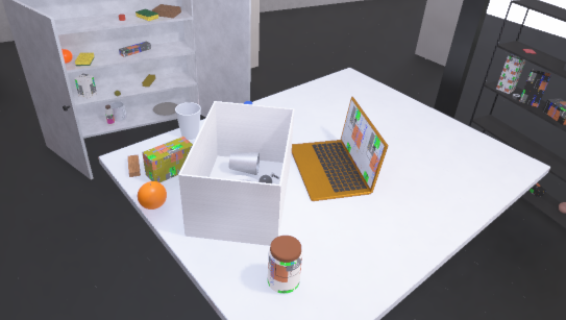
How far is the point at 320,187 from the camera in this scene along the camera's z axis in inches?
56.31

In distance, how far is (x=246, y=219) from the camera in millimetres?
1189

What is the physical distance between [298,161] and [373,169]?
27.1 cm

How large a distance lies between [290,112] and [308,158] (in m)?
0.211

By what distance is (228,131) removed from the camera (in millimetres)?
1484

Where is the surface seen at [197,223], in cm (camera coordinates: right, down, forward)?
(-23.2, 17.2, 121.9)

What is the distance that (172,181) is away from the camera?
4.709 ft

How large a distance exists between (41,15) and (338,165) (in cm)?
140.1

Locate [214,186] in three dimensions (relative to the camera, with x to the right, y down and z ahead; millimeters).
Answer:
(-174, 65, 1131)

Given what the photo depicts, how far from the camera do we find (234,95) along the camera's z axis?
101.22 inches

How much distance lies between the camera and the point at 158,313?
174.2 centimetres

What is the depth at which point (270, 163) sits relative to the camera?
1533 millimetres

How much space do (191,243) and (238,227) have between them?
0.140 meters

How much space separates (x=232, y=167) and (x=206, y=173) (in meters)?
0.087

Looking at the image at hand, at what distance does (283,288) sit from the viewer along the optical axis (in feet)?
3.611

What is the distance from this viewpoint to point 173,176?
145.2 centimetres

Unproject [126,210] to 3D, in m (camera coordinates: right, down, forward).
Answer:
(-0.756, 0.241, 2.172)

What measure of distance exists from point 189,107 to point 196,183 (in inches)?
22.29
